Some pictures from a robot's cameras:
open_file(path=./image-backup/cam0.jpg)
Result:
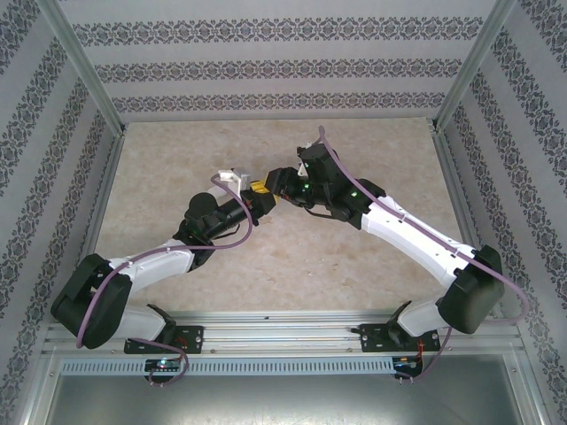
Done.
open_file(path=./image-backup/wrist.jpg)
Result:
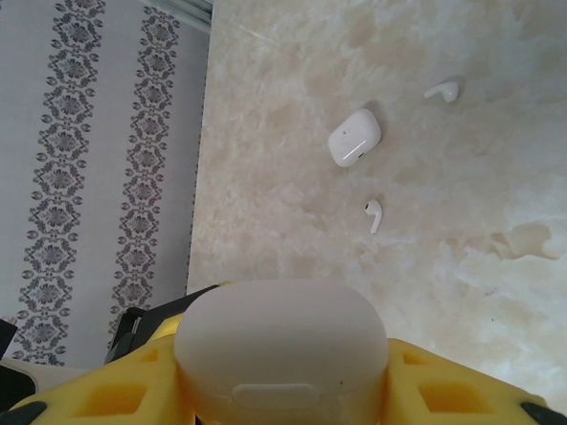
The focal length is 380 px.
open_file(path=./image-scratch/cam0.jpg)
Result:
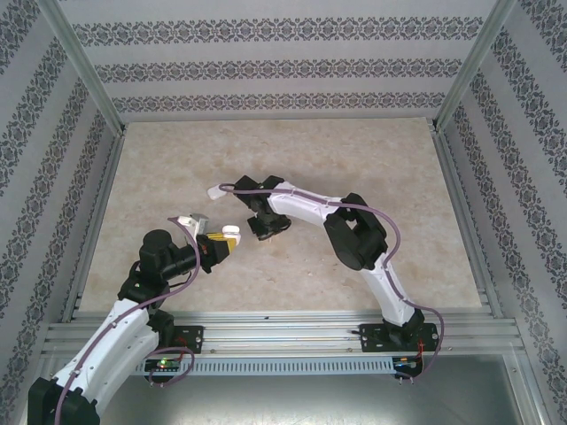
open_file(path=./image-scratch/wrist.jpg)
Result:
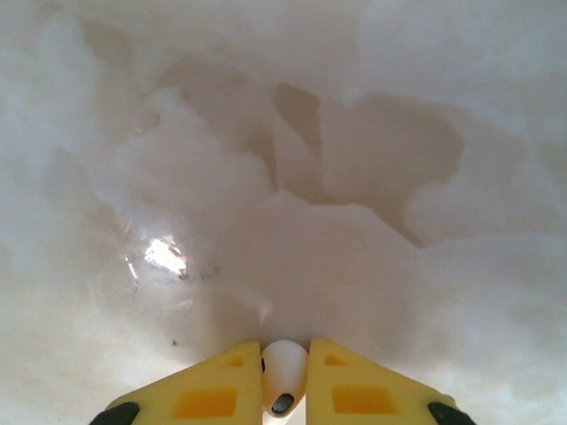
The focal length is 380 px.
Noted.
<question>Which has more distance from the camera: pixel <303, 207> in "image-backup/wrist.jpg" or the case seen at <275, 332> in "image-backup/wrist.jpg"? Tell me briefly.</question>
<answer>Looks like pixel <303, 207> in "image-backup/wrist.jpg".</answer>
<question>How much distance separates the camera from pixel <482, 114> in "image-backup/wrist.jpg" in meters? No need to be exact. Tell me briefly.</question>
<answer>I'd say 0.31 metres.</answer>
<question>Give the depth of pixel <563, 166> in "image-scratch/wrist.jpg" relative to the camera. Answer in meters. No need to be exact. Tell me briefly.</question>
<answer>About 0.08 metres from the camera.</answer>
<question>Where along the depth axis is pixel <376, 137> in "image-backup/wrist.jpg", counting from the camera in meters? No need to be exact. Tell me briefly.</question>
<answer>Close to 0.37 metres.</answer>
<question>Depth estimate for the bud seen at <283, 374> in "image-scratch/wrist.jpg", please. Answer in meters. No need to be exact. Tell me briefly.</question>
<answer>It's roughly 0.08 metres from the lens.</answer>
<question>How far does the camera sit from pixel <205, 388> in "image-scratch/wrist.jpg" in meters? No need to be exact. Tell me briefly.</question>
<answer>That's 0.07 metres.</answer>
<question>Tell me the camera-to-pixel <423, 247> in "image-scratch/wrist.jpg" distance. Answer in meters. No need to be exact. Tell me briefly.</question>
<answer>It's 0.08 metres away.</answer>
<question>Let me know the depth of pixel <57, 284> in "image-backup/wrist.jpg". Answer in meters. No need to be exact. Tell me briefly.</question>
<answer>Close to 0.59 metres.</answer>
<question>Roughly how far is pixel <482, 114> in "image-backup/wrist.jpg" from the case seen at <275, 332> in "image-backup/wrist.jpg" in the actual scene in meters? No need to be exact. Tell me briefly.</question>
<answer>Just about 0.31 metres.</answer>
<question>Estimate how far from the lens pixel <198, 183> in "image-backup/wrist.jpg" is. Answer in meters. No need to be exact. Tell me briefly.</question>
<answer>Depth: 0.66 metres.</answer>
